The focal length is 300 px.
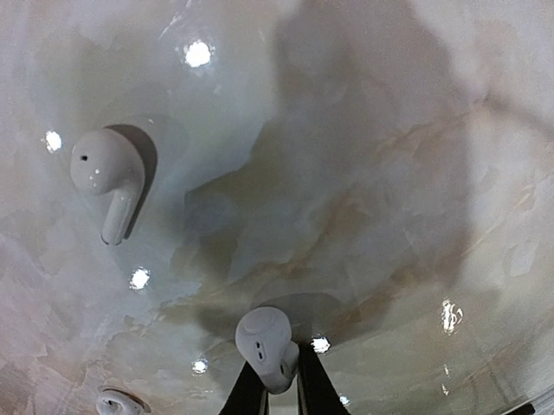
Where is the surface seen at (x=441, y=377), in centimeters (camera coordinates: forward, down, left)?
(10.9, 8.1, -7.7)

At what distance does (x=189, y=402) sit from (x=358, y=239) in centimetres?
11.3

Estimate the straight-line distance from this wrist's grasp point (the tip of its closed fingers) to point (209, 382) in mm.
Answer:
38

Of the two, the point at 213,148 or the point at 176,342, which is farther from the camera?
the point at 176,342

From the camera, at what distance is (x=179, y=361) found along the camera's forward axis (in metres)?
0.099

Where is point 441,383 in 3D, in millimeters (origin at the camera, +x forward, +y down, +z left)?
(111, 87, -80)

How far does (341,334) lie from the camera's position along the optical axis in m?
0.091

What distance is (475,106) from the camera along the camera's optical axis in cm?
5.8

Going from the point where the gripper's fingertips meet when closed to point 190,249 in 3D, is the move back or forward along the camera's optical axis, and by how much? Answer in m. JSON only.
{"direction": "back", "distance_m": 0.018}

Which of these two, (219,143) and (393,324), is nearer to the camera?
(219,143)

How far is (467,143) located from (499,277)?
2.15 inches

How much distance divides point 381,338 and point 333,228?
0.050 m

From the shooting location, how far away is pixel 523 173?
66 mm

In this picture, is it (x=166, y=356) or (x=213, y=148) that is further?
(x=166, y=356)

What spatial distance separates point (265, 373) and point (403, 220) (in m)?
0.056

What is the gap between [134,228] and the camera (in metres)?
0.073

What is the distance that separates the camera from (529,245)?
0.077 metres

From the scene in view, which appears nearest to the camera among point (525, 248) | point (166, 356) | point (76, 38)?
point (76, 38)

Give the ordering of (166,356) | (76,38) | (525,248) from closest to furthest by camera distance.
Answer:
(76,38) < (525,248) < (166,356)

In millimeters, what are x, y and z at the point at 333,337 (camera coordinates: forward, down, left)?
(91, 44, -19)

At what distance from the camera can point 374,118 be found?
0.199 feet

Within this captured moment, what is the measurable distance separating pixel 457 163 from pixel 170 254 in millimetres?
79

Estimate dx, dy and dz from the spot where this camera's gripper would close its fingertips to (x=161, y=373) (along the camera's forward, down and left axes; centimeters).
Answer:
(1.0, 1.7, 5.0)

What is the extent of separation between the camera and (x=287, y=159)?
0.214ft

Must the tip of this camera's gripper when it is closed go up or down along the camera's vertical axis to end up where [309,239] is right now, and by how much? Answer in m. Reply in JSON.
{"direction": "up", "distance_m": 0.044}

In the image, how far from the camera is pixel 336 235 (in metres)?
0.074
